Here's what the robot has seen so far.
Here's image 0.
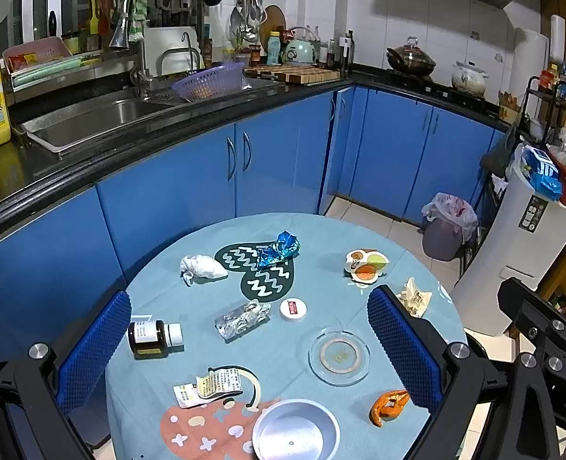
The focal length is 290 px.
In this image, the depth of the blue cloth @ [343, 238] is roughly 56.7 centimetres.
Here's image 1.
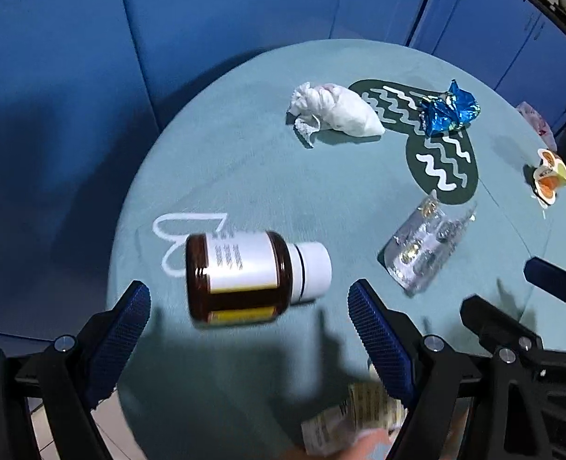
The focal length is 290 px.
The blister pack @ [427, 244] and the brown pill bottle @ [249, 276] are 12.0 centimetres apart.
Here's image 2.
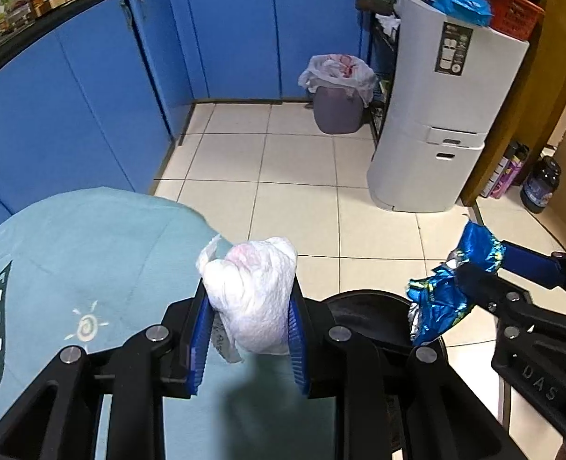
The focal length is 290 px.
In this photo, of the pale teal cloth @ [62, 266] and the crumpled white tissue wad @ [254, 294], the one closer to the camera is the crumpled white tissue wad.
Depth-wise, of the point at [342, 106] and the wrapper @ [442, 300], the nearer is the wrapper @ [442, 300].
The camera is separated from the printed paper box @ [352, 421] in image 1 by 12.5 centimetres.
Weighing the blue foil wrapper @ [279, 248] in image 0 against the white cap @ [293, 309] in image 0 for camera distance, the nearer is the white cap.
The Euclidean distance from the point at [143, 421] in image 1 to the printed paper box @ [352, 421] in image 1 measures 11.2 centimetres.
